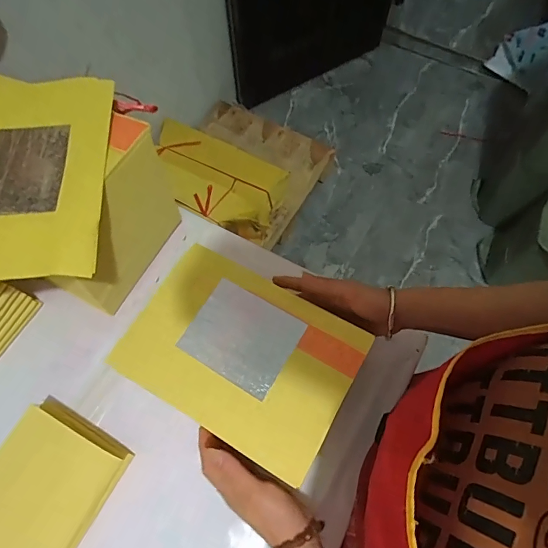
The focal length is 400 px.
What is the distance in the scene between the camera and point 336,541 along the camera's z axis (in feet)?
1.311

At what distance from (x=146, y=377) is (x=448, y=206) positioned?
1563 mm

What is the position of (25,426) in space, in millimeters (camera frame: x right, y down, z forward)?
(-251, 154, 406)

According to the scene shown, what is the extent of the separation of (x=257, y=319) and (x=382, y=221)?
132.2 cm

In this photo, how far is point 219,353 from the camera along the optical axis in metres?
0.409

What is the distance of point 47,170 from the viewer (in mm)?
389

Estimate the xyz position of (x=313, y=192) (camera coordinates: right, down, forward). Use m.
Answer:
(0.160, -0.328, 1.623)

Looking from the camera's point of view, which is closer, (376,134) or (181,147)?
(181,147)

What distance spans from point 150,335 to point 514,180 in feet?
5.705

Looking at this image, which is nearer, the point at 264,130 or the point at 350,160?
the point at 264,130

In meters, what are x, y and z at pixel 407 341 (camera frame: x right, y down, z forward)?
(0.164, 0.082, 0.491)

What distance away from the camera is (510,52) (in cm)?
191.1

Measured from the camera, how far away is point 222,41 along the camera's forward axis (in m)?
1.453

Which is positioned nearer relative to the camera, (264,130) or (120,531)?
(120,531)

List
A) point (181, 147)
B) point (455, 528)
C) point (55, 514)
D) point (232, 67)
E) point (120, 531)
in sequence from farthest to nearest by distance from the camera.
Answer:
point (232, 67), point (181, 147), point (120, 531), point (55, 514), point (455, 528)

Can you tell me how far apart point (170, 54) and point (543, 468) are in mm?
1444

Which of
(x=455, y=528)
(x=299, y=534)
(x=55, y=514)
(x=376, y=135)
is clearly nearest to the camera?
(x=455, y=528)

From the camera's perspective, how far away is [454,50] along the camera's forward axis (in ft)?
6.741

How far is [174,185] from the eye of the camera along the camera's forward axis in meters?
1.105

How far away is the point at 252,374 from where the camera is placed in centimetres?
39.9

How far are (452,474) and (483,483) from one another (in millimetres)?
27

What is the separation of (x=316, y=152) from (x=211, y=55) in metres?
0.532

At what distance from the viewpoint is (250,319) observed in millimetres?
423
